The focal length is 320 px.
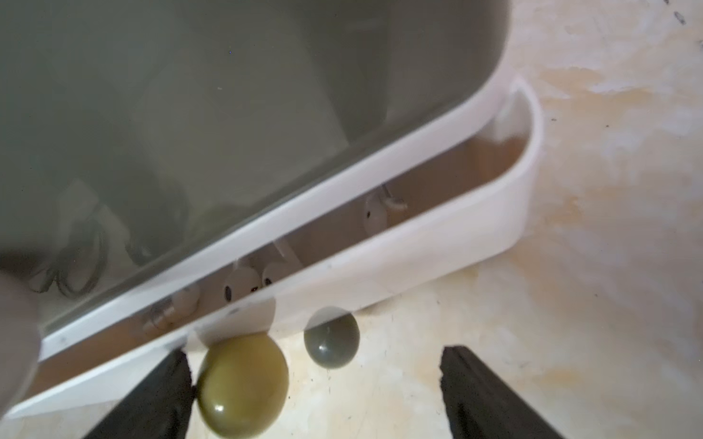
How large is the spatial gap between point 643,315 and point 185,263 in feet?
0.611

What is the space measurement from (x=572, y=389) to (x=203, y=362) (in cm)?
15.8

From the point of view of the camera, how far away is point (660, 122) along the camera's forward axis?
0.558 ft

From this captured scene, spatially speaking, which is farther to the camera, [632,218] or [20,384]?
[632,218]

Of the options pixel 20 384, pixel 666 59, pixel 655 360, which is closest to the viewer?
pixel 20 384

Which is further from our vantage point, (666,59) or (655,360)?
(666,59)

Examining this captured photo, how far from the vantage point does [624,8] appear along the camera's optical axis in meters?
0.187

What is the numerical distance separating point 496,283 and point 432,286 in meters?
0.032

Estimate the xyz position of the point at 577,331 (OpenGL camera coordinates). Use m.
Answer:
(0.102, -0.047, -0.164)

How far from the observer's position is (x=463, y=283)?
0.612 feet

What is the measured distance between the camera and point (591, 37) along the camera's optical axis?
19.0 centimetres

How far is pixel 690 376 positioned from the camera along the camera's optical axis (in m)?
0.149

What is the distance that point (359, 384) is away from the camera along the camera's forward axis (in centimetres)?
19.5

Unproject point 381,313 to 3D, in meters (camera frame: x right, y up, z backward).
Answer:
(0.016, -0.051, -0.198)

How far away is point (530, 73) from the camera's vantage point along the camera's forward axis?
0.199m

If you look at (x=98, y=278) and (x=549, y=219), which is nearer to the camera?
(x=98, y=278)

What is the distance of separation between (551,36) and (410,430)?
0.733ft

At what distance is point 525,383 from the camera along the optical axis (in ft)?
0.549

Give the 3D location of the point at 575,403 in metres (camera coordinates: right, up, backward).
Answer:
(0.096, -0.074, -0.159)

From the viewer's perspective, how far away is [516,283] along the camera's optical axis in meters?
0.177

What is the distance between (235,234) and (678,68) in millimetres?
225

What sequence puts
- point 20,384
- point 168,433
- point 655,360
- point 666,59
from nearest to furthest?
point 20,384
point 168,433
point 655,360
point 666,59

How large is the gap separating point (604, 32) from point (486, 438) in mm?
208
